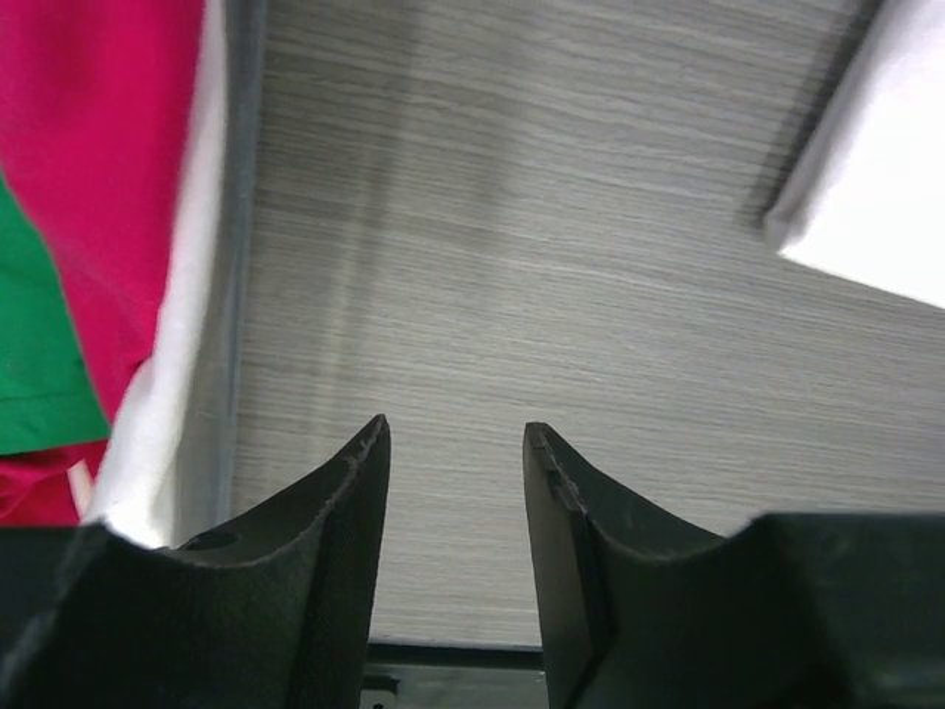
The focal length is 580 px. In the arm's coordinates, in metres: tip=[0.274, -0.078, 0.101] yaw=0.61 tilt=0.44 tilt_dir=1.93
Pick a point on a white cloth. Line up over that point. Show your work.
White cloth: at (858, 214)
Spot straight below the gripper: (436, 308)
Offset right in the picture ~ 0.150 m
Offset up in the picture ~ 0.039 m
Picture right, in the arm's axes = (cos(yaw), sin(yaw)) = (cos(0.61), sin(0.61)) = (0.820, 0.573)
Picture up, in the arm's axes = (-sin(yaw), cos(yaw)) = (-0.573, 0.820)
Move = offset right * picture right + offset up * picture up = 0.150 * (0.820, 0.573) + 0.039 * (-0.573, 0.820) = (0.101, 0.118) m
New position = tip + move = (0.274, -0.078) + (0.101, 0.118) = (0.375, 0.040) m
Length of the move = sqrt(0.101**2 + 0.118**2) = 0.155 m
Lined up to begin with (within 0.02 m)? 0.155 >= 0.02, so no
